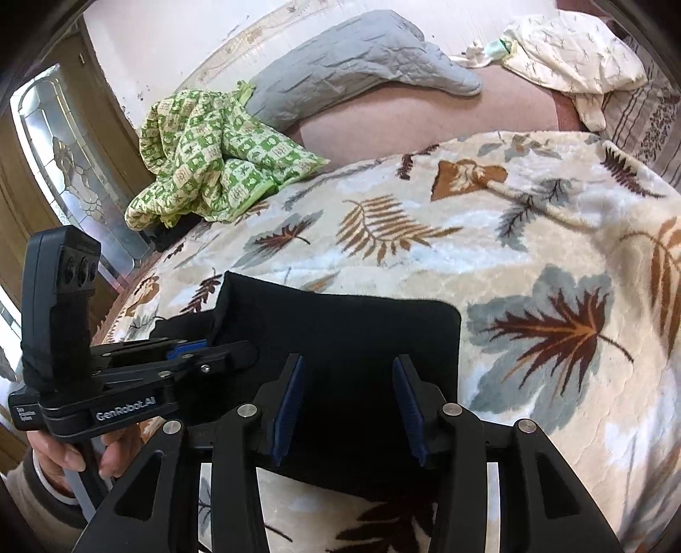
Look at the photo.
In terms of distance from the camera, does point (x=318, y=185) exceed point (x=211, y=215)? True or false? false
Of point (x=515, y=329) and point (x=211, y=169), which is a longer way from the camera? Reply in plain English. Between point (x=515, y=329) and point (x=211, y=169), the object deeper in the scene is point (x=211, y=169).
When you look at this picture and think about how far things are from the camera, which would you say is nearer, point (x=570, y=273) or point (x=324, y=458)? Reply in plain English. Depth-wise, of point (x=570, y=273) and point (x=324, y=458), the nearer is point (x=324, y=458).
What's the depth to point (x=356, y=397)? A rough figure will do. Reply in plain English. Relative to the camera, point (x=356, y=397) sits at a depth of 6 in.
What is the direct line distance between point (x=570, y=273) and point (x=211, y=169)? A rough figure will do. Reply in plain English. A string stretched from point (x=570, y=273) to point (x=211, y=169) would measure 27 in.
